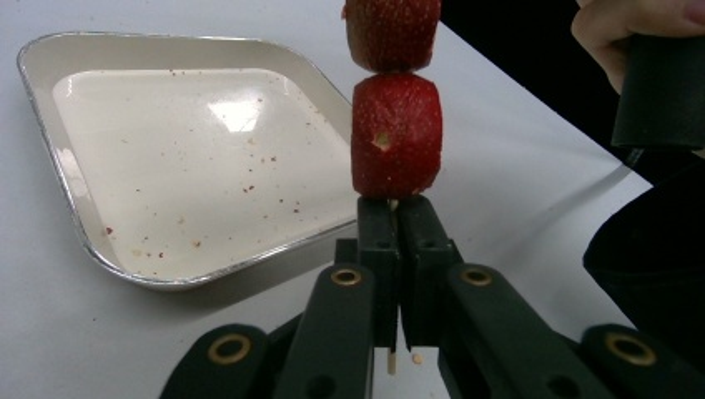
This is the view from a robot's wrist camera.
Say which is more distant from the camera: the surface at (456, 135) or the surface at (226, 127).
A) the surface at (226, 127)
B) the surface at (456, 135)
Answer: B
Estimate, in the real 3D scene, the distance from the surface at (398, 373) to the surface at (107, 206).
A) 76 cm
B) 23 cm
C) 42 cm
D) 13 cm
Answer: D
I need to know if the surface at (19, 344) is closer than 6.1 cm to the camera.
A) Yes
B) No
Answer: B
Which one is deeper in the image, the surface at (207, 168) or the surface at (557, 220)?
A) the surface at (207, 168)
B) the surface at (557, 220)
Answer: B
